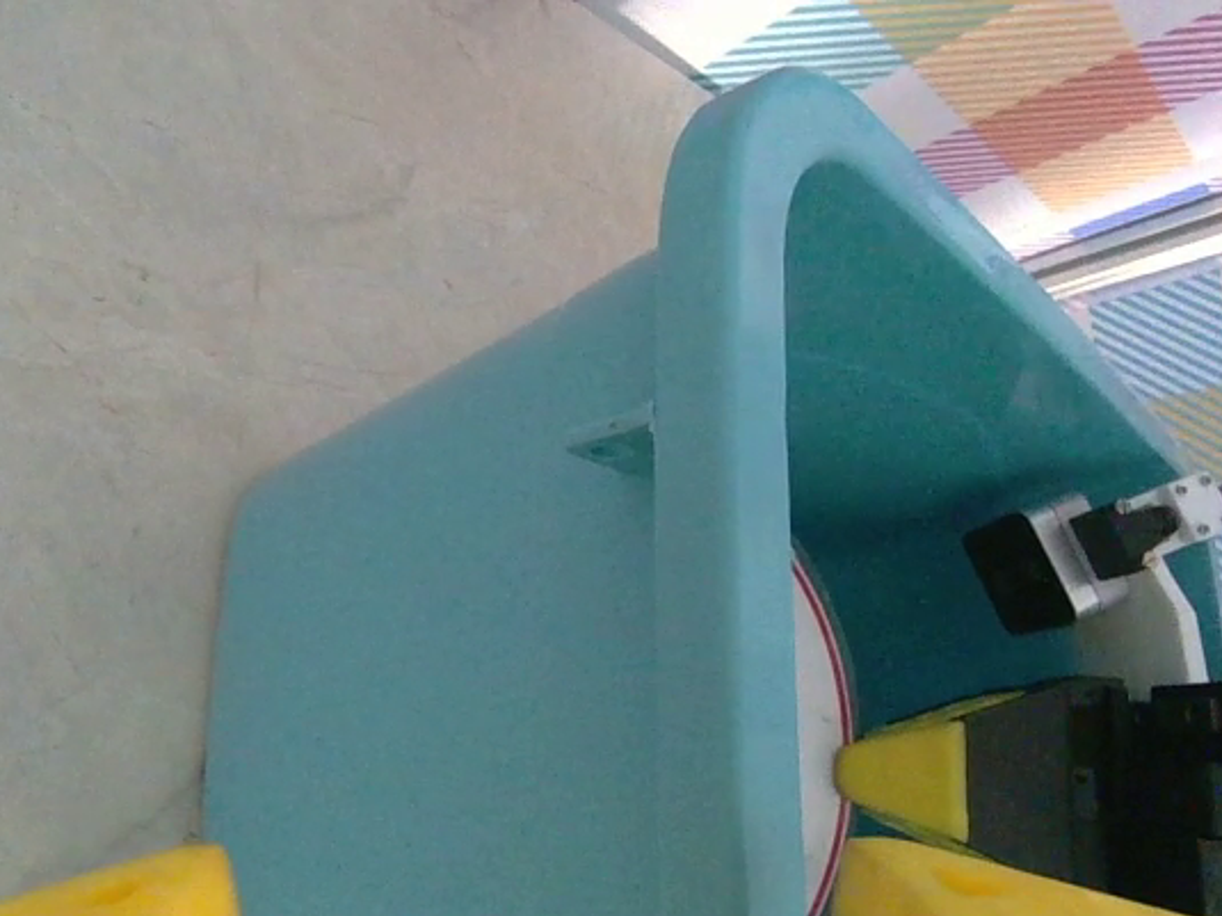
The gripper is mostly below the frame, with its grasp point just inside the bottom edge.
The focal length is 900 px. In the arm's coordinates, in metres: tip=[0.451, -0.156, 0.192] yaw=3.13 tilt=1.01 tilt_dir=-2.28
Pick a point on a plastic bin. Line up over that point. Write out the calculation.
Plastic bin: at (501, 805)
Spot straight below the gripper: (13, 832)
Error right in the picture: about 0.030 m
Error up in the picture: about 0.007 m
Picture right, in the arm's axes = (cos(yaw), sin(yaw)) = (cos(3.13), sin(3.13)) = (-1.000, 0.012)
Picture up, in the arm's axes = (-sin(yaw), cos(yaw)) = (-0.012, -1.000)
Move = error right * picture right + error up * picture up = 0.030 * (-1.000, 0.012) + 0.007 * (-0.012, -1.000) = (-0.030, -0.007) m
Target = tip + move = (0.451, -0.156) + (-0.030, -0.007) = (0.421, -0.163) m
Length of the move = sqrt((-0.030)^2 + (-0.007)^2) = 0.031 m
Lined up before moving (within 0.02 m)? 0.031 >= 0.02, so no
